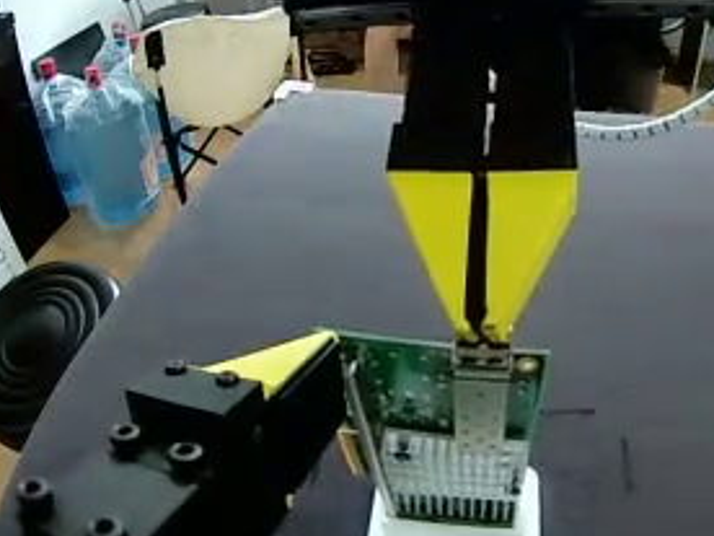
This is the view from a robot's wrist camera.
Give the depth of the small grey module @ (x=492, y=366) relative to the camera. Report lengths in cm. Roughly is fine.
Maybe 14 cm.
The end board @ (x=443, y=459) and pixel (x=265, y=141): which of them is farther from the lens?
The farther one is pixel (x=265, y=141).
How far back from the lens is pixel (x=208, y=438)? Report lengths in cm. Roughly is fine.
Depth: 8 cm.
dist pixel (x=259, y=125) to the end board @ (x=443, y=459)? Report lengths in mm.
Around 447 mm.
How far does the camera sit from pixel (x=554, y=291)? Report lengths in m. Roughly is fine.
Close to 0.35 m.
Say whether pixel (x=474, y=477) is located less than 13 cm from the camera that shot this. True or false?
False
